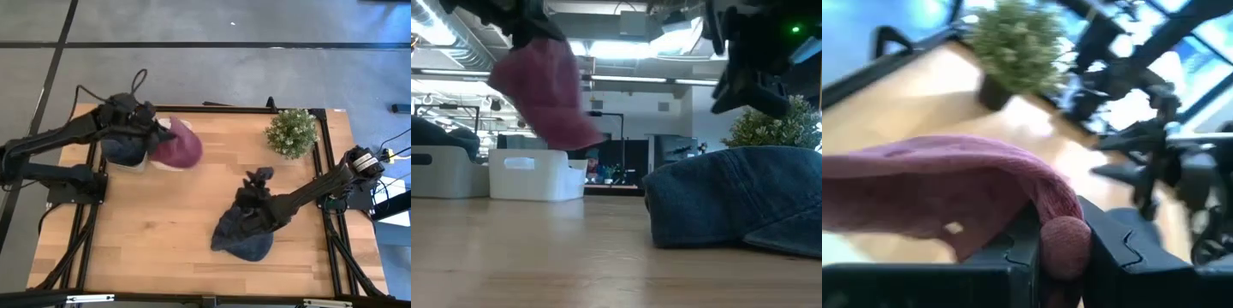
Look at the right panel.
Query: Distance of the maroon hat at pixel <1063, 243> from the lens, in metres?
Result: 0.072 m
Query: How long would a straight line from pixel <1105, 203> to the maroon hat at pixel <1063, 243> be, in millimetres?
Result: 544 mm
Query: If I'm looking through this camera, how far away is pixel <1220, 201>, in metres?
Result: 0.358 m
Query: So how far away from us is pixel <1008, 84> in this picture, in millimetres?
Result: 477 mm
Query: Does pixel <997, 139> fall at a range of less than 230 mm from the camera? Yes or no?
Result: No
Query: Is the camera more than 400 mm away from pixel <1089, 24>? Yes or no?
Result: Yes
